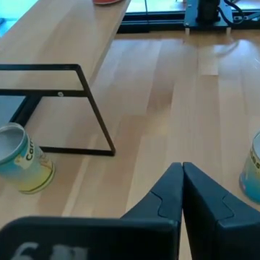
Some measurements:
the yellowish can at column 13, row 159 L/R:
left
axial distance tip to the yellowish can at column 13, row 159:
18.0 cm
